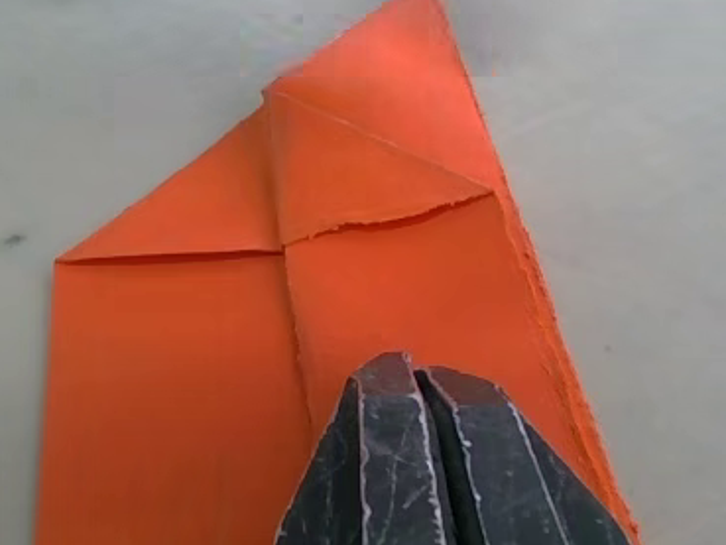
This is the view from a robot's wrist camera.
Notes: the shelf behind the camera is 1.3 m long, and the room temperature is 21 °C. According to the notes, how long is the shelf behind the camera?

1.3 m

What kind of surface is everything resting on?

It is a plain, pale grey surface with a few faint marks.

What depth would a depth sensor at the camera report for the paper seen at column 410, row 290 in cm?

12.0 centimetres

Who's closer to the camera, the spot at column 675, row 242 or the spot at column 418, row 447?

The spot at column 418, row 447

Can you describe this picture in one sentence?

A dark gripper with scuffed edges is in front of a folded orange sheet that looks like paper, lying on a plain pale grey surface.

